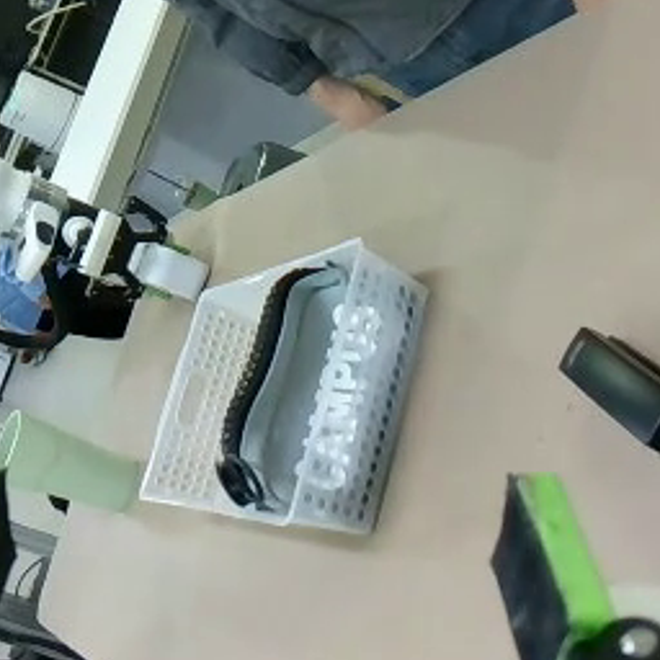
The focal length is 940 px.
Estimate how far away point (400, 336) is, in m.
0.675
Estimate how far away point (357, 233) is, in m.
0.841
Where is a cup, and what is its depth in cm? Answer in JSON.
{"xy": [50, 460], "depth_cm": 99.5}
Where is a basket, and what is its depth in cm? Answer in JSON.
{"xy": [346, 416], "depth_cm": 65.0}
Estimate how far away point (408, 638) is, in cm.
54.1
